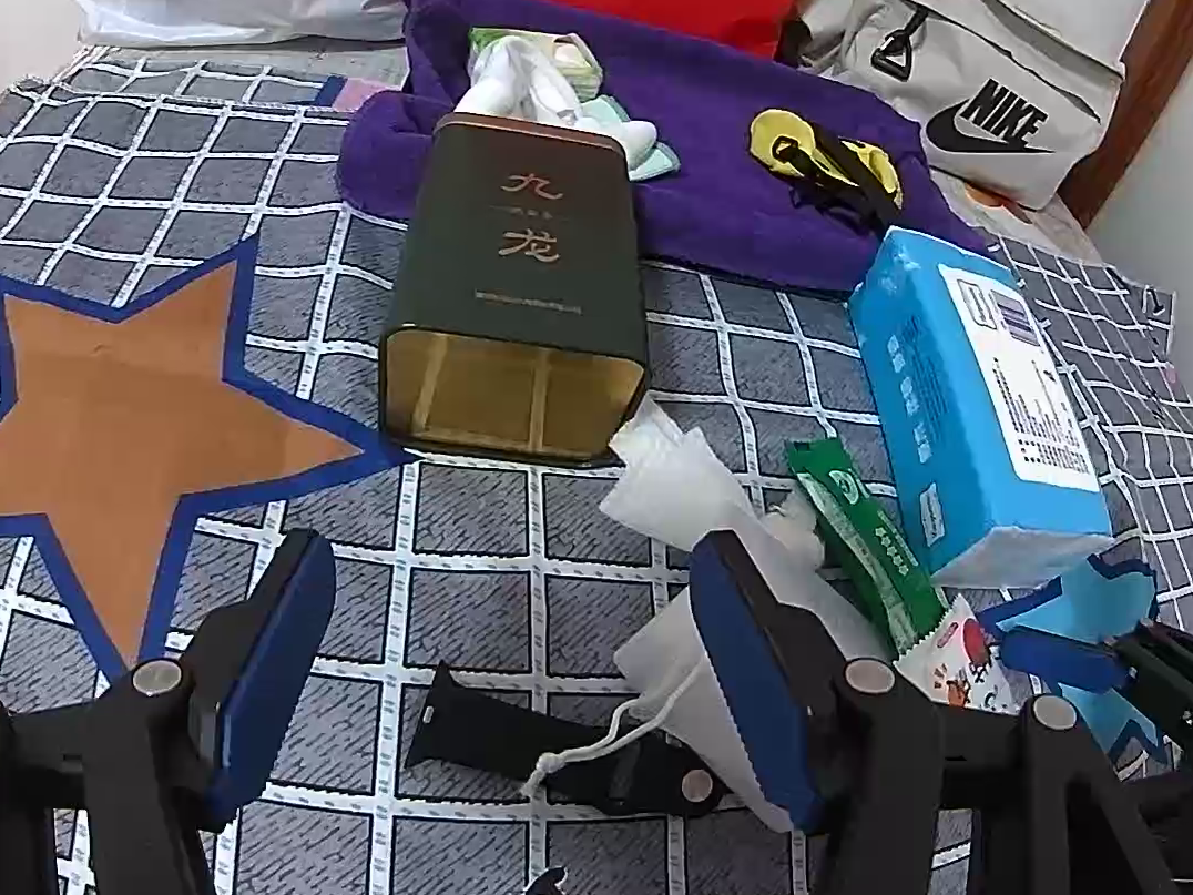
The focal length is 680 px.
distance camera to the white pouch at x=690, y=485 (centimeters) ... 21
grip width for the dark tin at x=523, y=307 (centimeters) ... 7
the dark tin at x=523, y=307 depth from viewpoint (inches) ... 8
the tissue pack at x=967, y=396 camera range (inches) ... 9
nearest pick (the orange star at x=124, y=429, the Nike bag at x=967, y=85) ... orange star
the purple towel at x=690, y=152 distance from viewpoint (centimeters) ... 38
